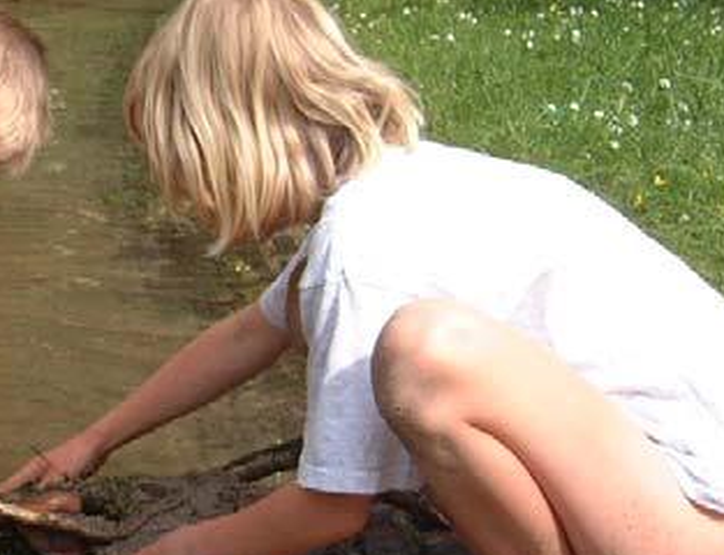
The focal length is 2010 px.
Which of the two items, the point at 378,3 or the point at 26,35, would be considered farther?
the point at 378,3

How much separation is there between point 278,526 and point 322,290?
0.43m

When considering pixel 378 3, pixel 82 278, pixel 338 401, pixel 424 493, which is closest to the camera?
pixel 338 401

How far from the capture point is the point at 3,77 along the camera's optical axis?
14.2 ft

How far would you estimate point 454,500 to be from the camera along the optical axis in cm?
336

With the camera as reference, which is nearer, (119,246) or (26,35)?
(26,35)

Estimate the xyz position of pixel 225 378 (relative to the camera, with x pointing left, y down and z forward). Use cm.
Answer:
(27, 20, 394)

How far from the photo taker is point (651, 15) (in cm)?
1037

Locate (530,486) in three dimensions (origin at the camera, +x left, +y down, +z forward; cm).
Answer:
(-28, 34, 331)

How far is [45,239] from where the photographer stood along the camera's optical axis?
23.4 feet

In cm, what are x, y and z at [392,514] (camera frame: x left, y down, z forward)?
(-6, 50, 420)

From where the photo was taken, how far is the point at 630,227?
3.61 m

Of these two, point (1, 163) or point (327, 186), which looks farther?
point (1, 163)

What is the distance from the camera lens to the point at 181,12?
11.6ft

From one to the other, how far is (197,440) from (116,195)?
8.28 feet

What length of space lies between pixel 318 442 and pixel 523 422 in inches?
13.4

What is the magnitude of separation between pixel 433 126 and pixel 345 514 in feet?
14.8

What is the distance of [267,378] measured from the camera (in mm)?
5877

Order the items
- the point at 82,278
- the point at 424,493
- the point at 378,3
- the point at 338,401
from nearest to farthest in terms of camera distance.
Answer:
the point at 338,401 → the point at 424,493 → the point at 82,278 → the point at 378,3

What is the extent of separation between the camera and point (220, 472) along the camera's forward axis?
173 inches

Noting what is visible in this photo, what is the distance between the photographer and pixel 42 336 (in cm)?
610

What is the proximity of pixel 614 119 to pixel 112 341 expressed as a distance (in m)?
2.47

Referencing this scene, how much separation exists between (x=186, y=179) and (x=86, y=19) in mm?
8214
